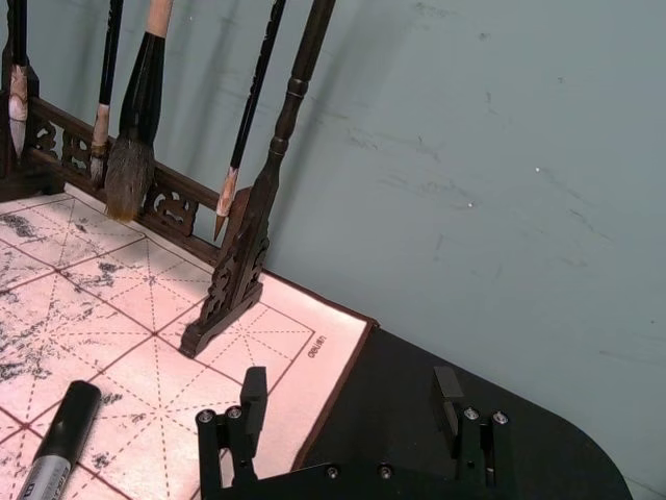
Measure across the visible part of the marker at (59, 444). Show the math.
True size ~ 2.0 cm
Opposite edges: (44, 437), (81, 454)
Size in pixels = sqrt((81 - 44)**2 + (454 - 437)**2) = 41 px
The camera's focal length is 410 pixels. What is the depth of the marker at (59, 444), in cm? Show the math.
Depth = focal length * true size / size in pixels = 410 * 2.0 / 41 = 20.0 cm
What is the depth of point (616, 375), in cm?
38.7
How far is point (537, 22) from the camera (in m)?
0.32
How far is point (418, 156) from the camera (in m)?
0.38
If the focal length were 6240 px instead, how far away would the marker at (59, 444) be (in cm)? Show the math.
Depth = focal length * true size / size in pixels = 6240 * 2.0 / 41 = 304.4 cm
